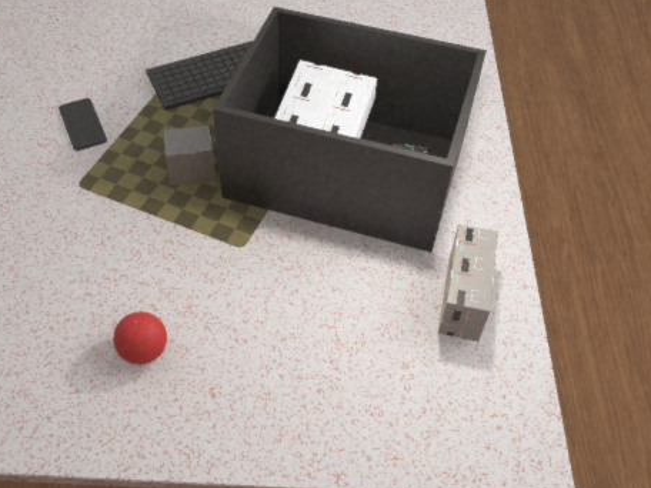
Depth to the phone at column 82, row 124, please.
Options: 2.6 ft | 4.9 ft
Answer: 4.9 ft
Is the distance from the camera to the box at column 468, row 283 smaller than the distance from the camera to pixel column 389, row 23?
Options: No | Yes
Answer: Yes
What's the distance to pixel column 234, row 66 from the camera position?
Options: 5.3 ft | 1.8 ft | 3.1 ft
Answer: 5.3 ft
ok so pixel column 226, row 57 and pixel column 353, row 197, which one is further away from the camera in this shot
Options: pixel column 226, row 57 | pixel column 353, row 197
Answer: pixel column 226, row 57
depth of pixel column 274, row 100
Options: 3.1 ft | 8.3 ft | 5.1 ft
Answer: 5.1 ft
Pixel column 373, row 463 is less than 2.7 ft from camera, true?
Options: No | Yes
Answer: No
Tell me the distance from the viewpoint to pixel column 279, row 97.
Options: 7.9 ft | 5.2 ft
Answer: 5.2 ft
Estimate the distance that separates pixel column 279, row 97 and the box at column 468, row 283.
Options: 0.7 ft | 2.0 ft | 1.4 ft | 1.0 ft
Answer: 2.0 ft
